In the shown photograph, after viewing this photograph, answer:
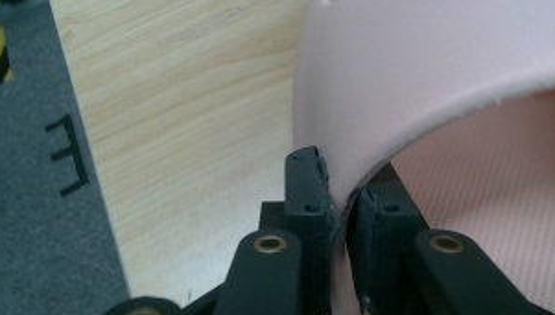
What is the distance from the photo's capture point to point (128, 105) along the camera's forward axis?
7.89 inches

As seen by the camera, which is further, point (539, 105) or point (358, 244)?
point (539, 105)

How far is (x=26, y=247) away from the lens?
0.85 meters

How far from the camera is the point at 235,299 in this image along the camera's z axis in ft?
0.20

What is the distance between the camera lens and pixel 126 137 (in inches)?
7.66

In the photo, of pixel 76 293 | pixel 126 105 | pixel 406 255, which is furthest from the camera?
pixel 76 293

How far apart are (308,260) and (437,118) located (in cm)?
3.8

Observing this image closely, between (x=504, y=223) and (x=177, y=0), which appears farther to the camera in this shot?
(x=177, y=0)

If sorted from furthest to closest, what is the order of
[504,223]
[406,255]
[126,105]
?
[126,105] → [504,223] → [406,255]

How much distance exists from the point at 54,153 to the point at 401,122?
3.230 ft

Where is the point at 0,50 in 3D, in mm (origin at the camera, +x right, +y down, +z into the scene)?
(-712, -276, 1050)

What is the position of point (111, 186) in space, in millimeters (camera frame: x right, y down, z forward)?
(-76, 14, 187)

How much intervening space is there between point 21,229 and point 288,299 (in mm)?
987

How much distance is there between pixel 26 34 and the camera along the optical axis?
1.05 meters

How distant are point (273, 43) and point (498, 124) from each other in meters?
0.11

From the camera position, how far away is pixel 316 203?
8.3 cm

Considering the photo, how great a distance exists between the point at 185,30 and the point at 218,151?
0.07 metres

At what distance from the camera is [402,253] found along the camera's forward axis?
3.06 inches

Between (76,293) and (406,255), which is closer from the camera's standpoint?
(406,255)

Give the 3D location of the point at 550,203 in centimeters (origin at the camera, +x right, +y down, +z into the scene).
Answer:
(9.8, 1.7, 14.0)

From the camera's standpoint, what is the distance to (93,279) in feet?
2.62

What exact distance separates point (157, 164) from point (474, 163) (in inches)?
5.38

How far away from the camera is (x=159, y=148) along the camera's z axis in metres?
0.19
